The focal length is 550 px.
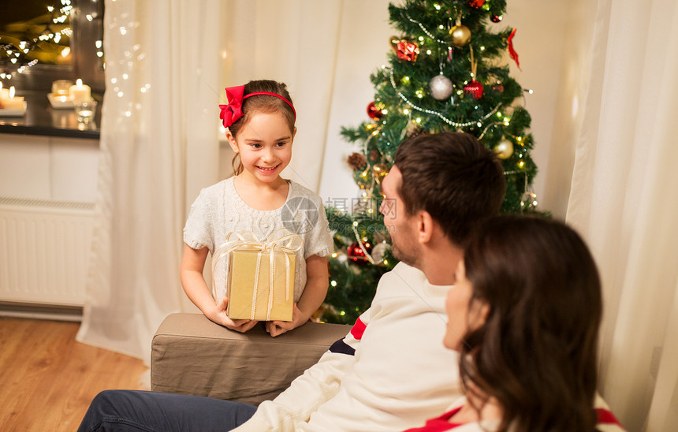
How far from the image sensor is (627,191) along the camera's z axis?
1.12 metres

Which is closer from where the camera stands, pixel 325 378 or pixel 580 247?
pixel 580 247

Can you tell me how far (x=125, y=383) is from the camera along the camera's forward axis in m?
2.32

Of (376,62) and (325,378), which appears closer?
(325,378)

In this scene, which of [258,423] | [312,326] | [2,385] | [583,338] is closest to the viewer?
[583,338]

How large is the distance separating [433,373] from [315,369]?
40 centimetres

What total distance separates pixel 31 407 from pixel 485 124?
2002 millimetres

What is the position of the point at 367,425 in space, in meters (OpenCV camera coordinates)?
(0.06, 0.43, 1.12)

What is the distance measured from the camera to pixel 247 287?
1.33 meters

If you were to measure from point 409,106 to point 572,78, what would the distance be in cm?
84

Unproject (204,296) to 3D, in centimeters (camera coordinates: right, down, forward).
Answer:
(-38, 23, 157)

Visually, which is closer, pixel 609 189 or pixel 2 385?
pixel 609 189

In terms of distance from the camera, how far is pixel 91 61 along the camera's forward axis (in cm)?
269

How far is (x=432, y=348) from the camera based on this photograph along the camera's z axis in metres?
1.09

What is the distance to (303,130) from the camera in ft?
7.77

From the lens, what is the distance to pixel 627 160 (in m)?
1.14

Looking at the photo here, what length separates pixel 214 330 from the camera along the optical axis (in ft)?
4.91

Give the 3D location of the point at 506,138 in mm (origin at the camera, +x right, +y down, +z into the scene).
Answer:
(618, -287, 2031)

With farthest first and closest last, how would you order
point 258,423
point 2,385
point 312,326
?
point 2,385, point 312,326, point 258,423

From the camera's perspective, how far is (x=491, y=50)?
200 cm

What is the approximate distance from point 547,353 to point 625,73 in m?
0.69

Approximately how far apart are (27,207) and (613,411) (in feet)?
7.95

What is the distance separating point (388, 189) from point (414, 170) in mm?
91
